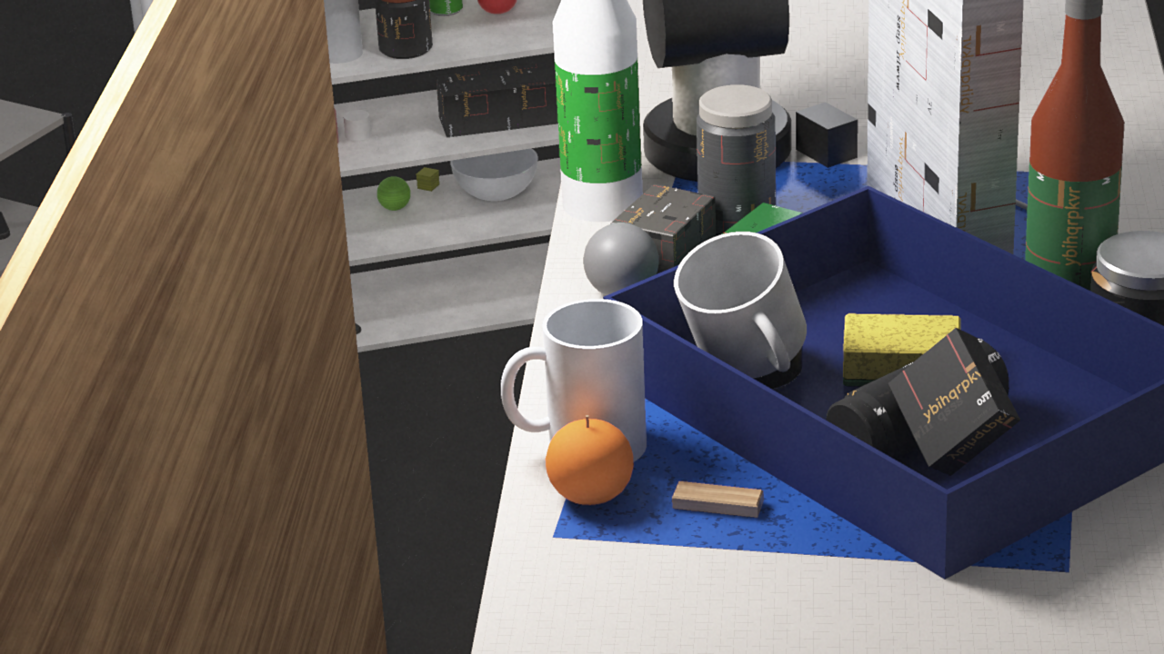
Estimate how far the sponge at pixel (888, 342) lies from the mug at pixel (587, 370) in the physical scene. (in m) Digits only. 0.28
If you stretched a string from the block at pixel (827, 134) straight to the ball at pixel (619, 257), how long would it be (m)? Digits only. 0.33
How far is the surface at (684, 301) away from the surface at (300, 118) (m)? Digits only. 0.88
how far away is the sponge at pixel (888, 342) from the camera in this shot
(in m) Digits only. 2.23
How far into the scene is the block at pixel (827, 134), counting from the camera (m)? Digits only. 2.58
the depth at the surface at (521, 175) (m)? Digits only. 4.26
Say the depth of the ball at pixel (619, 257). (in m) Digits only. 2.35
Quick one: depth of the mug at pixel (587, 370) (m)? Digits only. 2.10
